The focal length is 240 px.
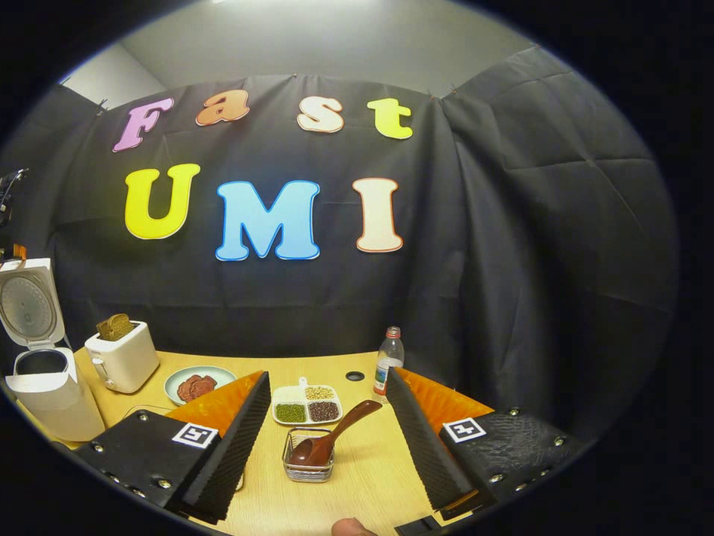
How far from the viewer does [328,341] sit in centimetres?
78.3

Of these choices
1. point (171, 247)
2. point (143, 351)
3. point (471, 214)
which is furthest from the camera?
point (471, 214)

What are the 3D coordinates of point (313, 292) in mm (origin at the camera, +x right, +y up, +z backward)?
(-140, -92, -766)

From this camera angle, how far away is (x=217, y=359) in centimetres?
59.5

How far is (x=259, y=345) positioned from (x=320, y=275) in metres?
0.34

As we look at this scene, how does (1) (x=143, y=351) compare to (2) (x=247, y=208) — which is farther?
(2) (x=247, y=208)

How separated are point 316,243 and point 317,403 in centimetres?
54.0

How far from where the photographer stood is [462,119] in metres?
0.86

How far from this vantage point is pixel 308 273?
0.76m

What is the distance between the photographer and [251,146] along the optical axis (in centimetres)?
69.3

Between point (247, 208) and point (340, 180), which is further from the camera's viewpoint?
point (340, 180)

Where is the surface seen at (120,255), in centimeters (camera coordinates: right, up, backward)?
(-84.1, 5.7, -53.7)

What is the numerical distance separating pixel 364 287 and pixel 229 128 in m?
0.85

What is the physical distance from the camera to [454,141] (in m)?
0.87

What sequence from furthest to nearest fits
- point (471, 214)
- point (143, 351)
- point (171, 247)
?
point (471, 214) > point (171, 247) > point (143, 351)

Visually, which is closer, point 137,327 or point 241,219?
point 137,327

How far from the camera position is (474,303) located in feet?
2.36

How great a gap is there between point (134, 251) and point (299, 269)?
622 mm

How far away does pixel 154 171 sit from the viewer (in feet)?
1.84

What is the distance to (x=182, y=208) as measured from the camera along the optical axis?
61.8cm

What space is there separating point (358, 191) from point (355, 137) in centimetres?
28.2

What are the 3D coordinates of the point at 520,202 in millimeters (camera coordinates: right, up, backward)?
(569, 249, -649)

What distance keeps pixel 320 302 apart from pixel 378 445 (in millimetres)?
537
